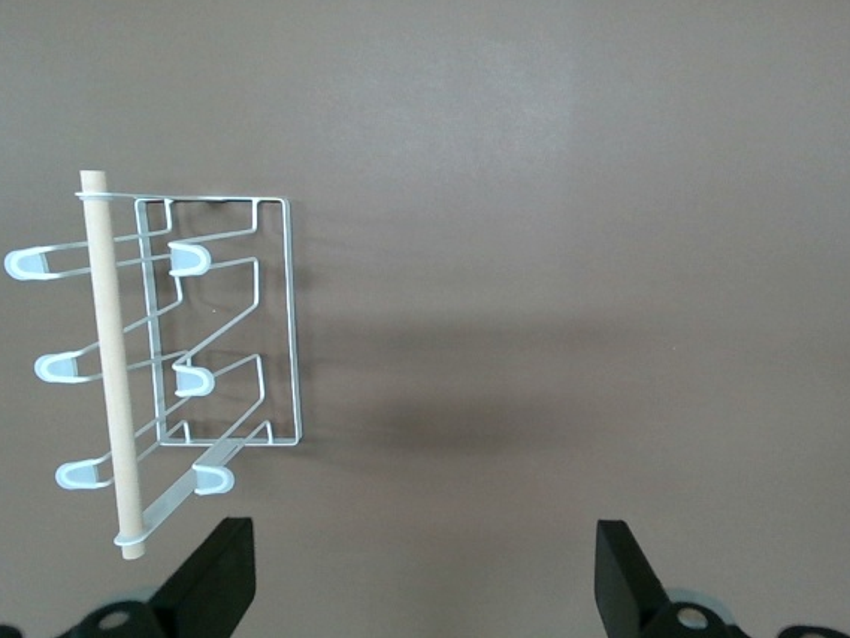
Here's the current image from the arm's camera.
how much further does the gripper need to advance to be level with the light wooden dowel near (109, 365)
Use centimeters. Estimated 19.2cm.
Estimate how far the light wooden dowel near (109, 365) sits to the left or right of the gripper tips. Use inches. Roughly 8.3in to the left for the light wooden dowel near (109, 365).
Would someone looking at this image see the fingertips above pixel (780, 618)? Yes.
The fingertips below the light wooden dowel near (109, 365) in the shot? Yes.
